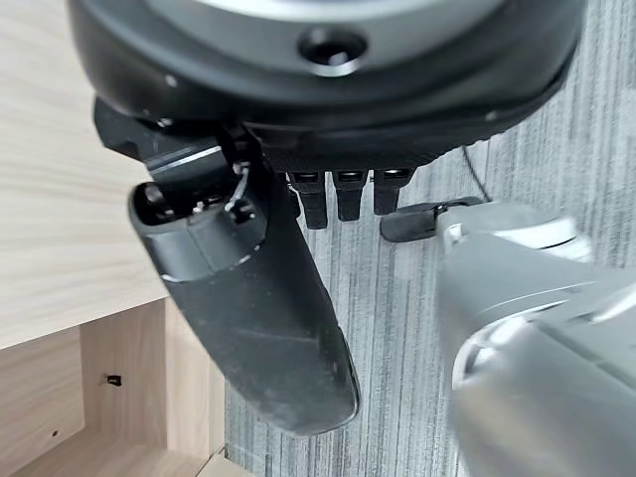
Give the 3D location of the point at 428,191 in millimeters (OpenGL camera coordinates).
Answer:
(219, 111, -589)

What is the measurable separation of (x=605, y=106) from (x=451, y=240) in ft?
1.508

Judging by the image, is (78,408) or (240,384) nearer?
(240,384)

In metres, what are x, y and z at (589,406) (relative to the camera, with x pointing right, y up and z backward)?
(0.092, -0.054, -0.100)

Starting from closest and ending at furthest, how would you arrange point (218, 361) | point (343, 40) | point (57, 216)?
point (343, 40) < point (218, 361) < point (57, 216)

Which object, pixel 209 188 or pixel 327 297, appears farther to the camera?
pixel 327 297

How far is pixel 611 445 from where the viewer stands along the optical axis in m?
0.091

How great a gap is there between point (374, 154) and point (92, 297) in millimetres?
453

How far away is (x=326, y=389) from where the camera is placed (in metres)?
0.080

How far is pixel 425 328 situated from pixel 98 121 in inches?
25.80

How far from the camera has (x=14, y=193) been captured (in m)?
0.302

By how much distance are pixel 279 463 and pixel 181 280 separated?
88.0cm

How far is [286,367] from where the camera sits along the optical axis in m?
0.076

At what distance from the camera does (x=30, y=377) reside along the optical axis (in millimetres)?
519

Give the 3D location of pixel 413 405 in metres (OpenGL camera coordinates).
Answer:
(0.210, -0.343, -0.654)

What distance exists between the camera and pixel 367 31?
0.038m

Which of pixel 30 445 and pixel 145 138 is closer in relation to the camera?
pixel 145 138

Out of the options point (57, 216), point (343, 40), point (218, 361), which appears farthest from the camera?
point (57, 216)

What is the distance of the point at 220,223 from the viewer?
0.186 ft

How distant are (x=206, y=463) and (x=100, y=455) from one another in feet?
0.622

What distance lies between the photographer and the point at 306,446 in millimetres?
734

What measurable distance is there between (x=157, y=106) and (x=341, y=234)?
1.993 ft

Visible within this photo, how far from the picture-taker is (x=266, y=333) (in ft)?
0.233
